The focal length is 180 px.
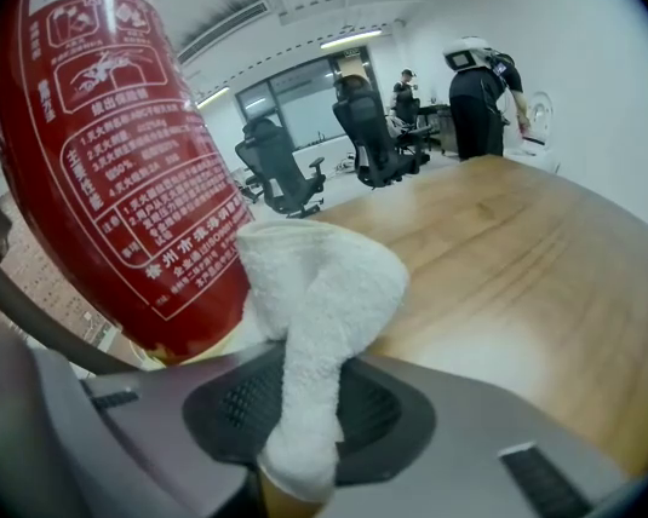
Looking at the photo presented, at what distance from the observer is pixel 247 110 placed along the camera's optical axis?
337.7cm

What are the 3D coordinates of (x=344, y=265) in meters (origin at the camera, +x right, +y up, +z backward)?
(0.009, -0.003, -0.078)

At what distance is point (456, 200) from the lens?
251 mm

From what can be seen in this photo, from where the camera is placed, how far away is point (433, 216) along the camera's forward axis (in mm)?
239

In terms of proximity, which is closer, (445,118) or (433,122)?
(445,118)

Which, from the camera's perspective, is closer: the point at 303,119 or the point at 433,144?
the point at 433,144

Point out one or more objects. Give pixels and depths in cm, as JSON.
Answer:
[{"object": "soft white cloth", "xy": [321, 295], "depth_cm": 7.7}]

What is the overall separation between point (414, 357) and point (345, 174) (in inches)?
133.82

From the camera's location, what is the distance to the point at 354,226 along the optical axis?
0.273m

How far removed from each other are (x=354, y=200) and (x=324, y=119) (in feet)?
14.971

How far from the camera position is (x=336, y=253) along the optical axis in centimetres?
7.9

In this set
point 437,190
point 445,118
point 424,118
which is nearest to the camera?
point 437,190

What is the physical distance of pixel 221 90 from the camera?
8.948 ft

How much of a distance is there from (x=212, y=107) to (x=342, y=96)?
4298 millimetres

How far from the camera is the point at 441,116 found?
86.57 inches

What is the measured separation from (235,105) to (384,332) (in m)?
5.200

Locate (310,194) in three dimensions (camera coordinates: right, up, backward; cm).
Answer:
(-11.6, 57.6, -156.2)

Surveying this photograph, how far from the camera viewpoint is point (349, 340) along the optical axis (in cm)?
7.6
